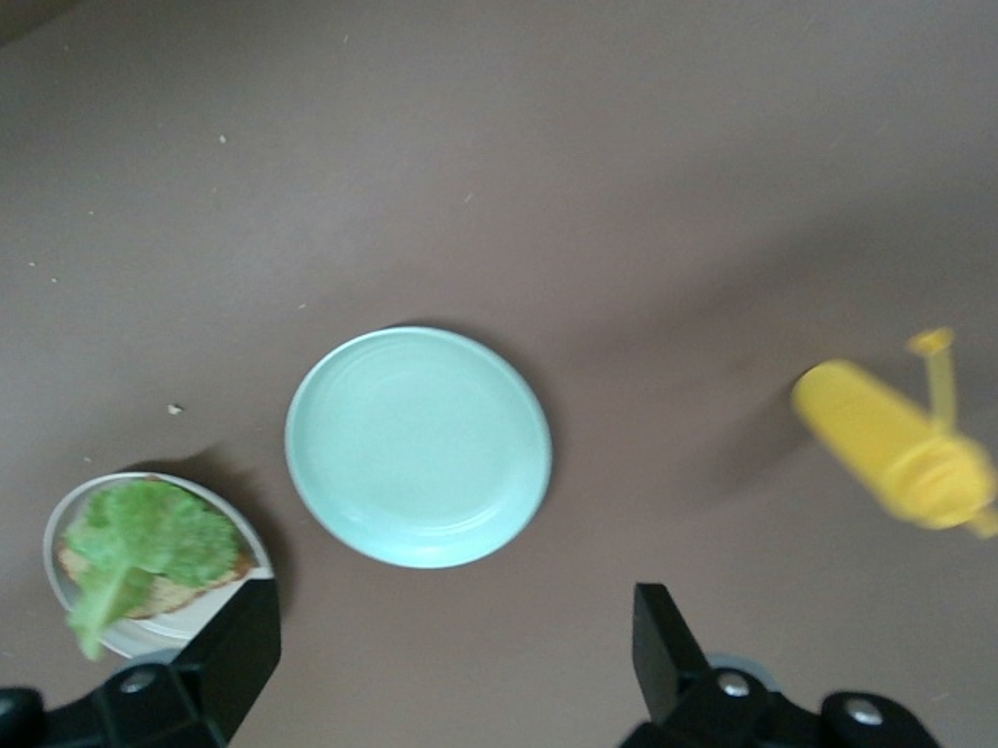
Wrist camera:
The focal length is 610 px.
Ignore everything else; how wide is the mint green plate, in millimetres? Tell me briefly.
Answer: Looks like 198 millimetres.
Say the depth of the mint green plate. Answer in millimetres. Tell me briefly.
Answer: Maybe 471 millimetres.
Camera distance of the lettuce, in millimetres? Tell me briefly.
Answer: Maybe 457 millimetres.
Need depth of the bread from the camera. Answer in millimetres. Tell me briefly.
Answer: 513 millimetres from the camera.
